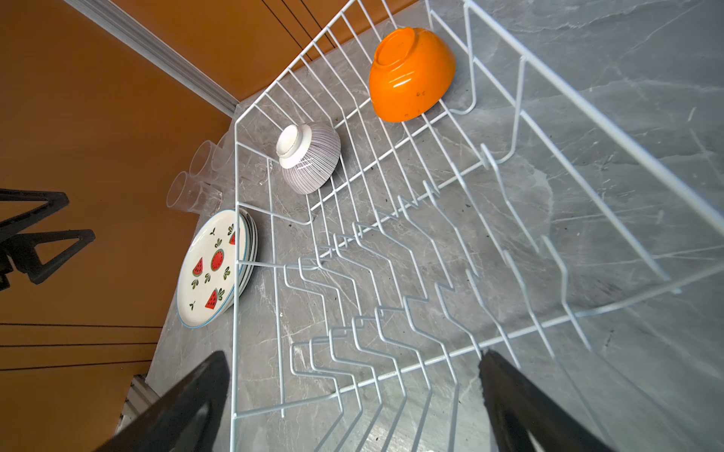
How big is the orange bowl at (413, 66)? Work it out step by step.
Real size ≈ 10.2 cm
Edges: (379, 44), (433, 104)
Size in pixels = √((433 − 379)² + (104 − 44)²) = 81 px
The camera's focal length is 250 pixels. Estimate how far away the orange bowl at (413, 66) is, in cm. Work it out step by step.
Distance = focal length × real size ÷ size in pixels = 250 × 10.2 ÷ 81 = 31.5 cm
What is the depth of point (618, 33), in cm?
24.8
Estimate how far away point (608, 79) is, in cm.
24.0
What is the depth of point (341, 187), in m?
0.389
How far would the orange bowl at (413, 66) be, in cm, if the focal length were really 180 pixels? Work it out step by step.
Distance = focal length × real size ÷ size in pixels = 180 × 10.2 ÷ 81 = 22.7 cm
